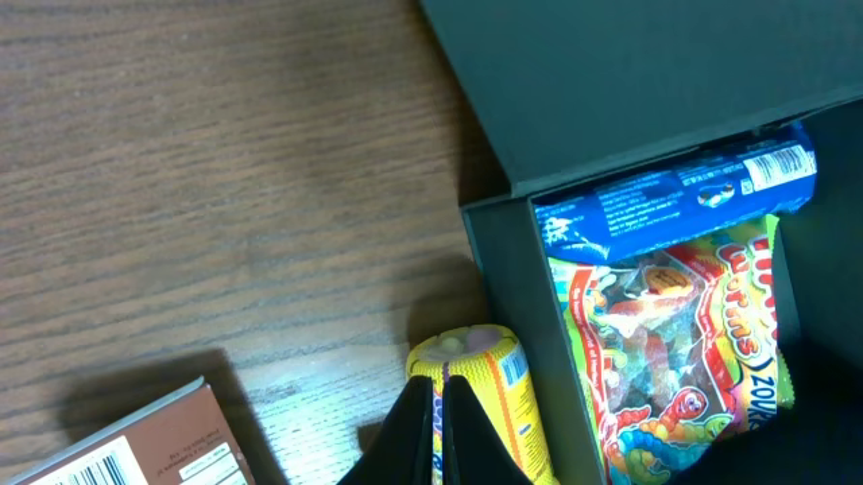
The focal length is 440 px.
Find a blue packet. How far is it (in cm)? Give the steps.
Location: (732, 183)
Edge pixels: (670, 168), (690, 238)
Size in the image = √((690 - 670)² + (238 - 168)²) = 73 px
True size ≈ 3.6 cm
Distance = focal length · true size / size in the image = 440 · 3.6 / 73 = 21.7 cm
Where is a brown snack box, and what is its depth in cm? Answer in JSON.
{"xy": [169, 446], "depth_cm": 18.1}
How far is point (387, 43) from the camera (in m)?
0.226
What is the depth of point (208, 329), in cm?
21.3
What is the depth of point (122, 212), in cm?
20.4
